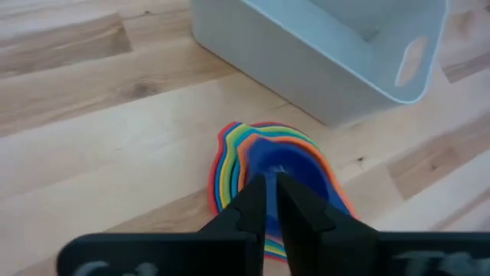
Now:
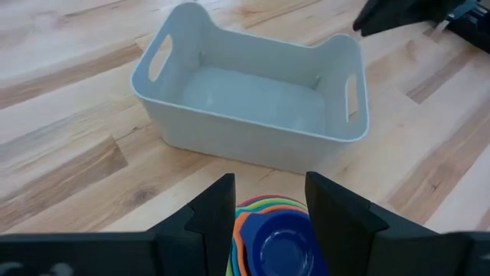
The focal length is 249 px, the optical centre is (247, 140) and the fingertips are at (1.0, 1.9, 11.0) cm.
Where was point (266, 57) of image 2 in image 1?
out of view
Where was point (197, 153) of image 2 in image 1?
[220, 60]
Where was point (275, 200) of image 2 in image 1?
[290, 131]
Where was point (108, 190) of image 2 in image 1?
[105, 73]
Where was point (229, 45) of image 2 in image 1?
out of view
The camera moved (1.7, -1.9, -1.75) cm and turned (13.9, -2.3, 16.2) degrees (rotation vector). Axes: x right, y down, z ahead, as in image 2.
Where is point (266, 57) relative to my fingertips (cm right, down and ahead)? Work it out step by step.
In image 1: out of view, so can't triangulate
Depth by eye ≈ 30.3 cm
Right of the camera = (x - centre x) * depth / focal length = (266 - 247) * 30.3 / 249 = 2.3 cm
Down from the camera = (y - centre y) * depth / focal length = (57 - 140) * 30.3 / 249 = -10.1 cm
Offset = (right, down, depth) - fingertips = (2.3, -10.1, 30.3) - (1.0, 1.9, 11.0) = (1.3, -12.0, 19.3) cm
Would the fingertips close on that exact spot? no
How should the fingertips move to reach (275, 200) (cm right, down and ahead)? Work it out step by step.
In image 1: (290, 131)
Lens distortion: small
Without the rotation = (290, 131) rotated by (-13.9, 2.3, -16.2) degrees = (305, 178)
Disparity in x = 305 - 275 = 30 px
Pixels from centre = 305 - 247 = 58 px
Depth = (focal length * move right - pixels from centre * move ahead) / disparity = (249 * 1.7 - 58 * (-1.75)) / 30 = (423.3 - (-101.5)) / 30 = 524.8 / 30 = 17.5 cm
Right of the camera = (x - centre x) * depth / focal length = (275 - 247) * 17.5 / 249 = 2.0 cm
Down from the camera = (y - centre y) * depth / focal length = (200 - 140) * 17.5 / 249 = 4.2 cm
Offset = (right, down, depth) - fingertips = (2.0, 4.2, 17.5) - (1.0, 1.9, 11.0) = (1.0, 2.3, 6.5) cm
Would the fingertips close on that exact spot? no
